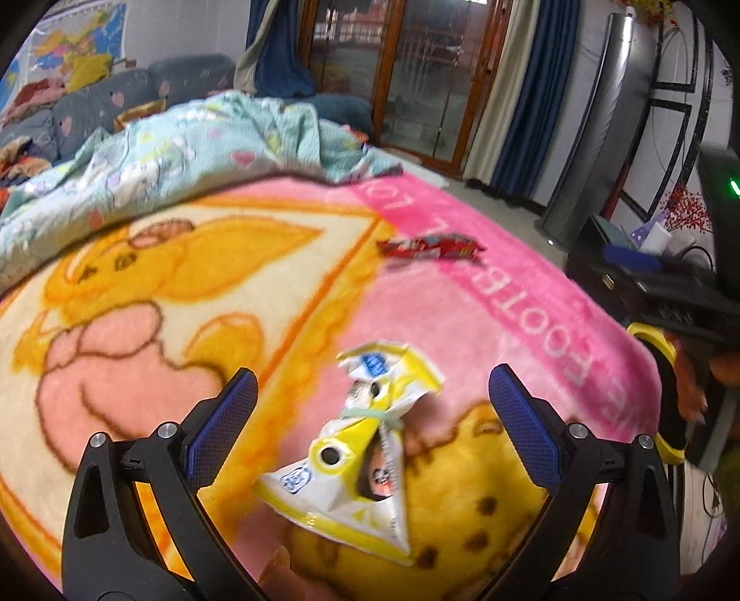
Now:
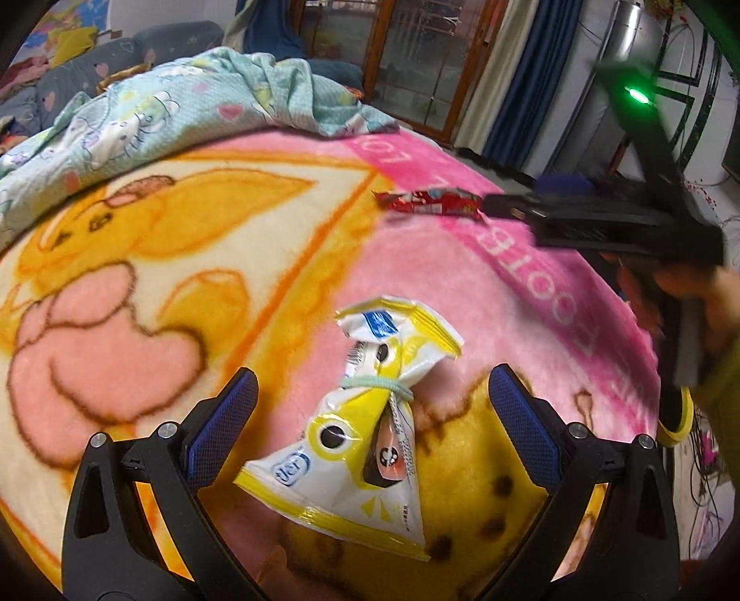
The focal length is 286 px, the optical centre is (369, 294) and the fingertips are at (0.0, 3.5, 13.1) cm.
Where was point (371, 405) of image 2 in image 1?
[364, 431]
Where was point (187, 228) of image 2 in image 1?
[207, 274]
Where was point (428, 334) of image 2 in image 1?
[416, 373]
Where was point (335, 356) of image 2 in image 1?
[338, 391]
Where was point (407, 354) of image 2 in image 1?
[397, 390]
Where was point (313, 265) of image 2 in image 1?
[320, 311]
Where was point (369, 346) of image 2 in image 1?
[365, 384]
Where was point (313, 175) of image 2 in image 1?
[320, 224]
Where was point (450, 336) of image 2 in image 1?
[433, 375]
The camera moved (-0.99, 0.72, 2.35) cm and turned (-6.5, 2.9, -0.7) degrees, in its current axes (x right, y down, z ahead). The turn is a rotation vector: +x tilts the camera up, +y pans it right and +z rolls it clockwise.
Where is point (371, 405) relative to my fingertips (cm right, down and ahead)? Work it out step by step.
Same point in image 1: (364, 431)
Lens distortion: too large to triangulate
Depth ≈ 9.8 cm
Right of the camera ≈ 0.1 cm
Down from the camera ≈ 4.0 cm
From the fingertips = (right, down, depth) - fingertips = (0.1, 4.0, 9.8) - (0.0, 3.5, 13.1) = (0.1, 0.5, -3.3) cm
Between the fingers? maybe
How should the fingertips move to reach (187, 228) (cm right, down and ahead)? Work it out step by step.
Same point in image 1: (207, 274)
Lens distortion: too large to triangulate
Depth ≈ 17.6 cm
Right of the camera ≈ -13.4 cm
Down from the camera ≈ -4.9 cm
From the fingertips = (right, down, depth) - fingertips = (-13.4, -4.9, 17.6) - (0.0, 3.5, 13.1) = (-13.4, -8.4, 4.5) cm
Between the fingers? no
